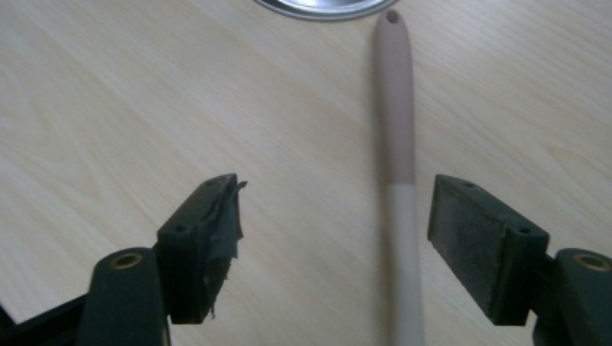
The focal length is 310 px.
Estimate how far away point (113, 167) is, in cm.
18.0
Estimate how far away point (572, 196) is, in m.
0.180
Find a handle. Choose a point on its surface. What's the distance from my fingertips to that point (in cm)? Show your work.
Where the fingertips would meet: pixel (330, 197), depth ≈ 11.2 cm
Handle: pixel (396, 130), depth ≈ 18.2 cm
Ahead = object depth − fingertip depth = 18.2 − 11.2 = 7.0 cm
Right of the fingertips ≈ 4.4 cm
Down from the fingertips ≈ -3.3 cm
Distance = √(ahead² + right² + down²) = √(7.0² + 4.4² + (-3.3)²) = 8.9 cm
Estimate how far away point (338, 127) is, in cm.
19.0
